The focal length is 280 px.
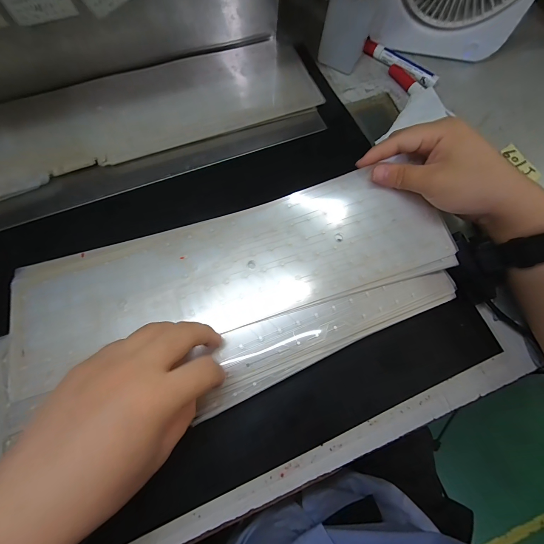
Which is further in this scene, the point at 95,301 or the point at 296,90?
the point at 296,90

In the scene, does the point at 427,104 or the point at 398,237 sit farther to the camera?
the point at 427,104

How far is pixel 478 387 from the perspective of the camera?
0.276m

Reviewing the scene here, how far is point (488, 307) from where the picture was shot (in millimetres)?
298

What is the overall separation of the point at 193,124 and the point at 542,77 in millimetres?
503

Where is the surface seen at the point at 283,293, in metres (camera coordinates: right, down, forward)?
(0.011, 0.021, 0.266)

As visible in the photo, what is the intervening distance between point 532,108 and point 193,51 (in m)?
0.480

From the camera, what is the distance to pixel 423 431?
0.494m

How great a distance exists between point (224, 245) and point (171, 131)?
18.0 centimetres

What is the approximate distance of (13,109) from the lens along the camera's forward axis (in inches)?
13.74

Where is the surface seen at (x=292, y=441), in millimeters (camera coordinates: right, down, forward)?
(19, 153, 253)

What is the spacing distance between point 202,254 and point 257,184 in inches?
10.71

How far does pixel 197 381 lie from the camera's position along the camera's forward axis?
0.585 ft

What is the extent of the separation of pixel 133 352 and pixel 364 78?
17.99 inches

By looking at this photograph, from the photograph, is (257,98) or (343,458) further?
(257,98)

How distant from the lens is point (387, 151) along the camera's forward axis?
0.873 ft

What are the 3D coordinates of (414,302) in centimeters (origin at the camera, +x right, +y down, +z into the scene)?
(14.0, 3.0, 27.4)

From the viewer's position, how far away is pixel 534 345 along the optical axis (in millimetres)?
285

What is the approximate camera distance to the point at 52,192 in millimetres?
321

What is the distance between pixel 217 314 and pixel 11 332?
185mm

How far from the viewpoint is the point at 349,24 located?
0.352 metres
